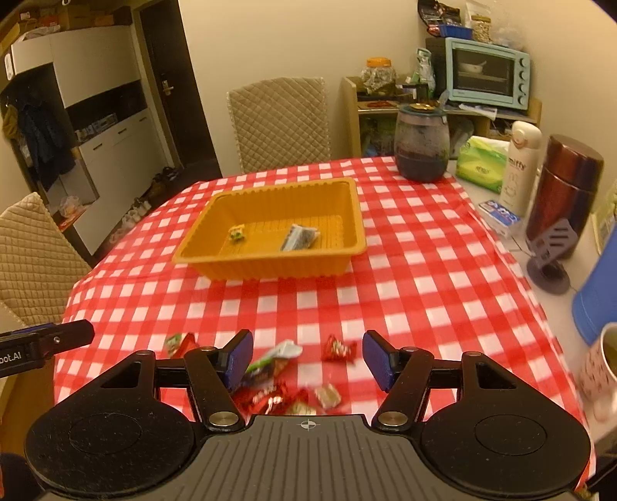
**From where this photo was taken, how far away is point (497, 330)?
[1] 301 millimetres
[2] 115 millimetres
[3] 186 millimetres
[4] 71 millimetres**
1

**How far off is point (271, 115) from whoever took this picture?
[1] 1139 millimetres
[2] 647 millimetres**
1

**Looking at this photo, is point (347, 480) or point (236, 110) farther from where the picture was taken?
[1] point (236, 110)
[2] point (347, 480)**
1

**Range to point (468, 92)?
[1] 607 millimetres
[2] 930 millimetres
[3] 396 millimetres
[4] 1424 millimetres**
2

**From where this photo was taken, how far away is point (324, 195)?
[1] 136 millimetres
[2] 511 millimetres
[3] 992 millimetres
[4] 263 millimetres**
2

